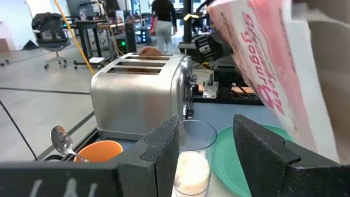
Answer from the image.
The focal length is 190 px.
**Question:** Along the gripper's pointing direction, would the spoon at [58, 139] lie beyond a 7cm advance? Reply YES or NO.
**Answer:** YES.

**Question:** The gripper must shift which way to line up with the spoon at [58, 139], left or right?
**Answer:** Left.

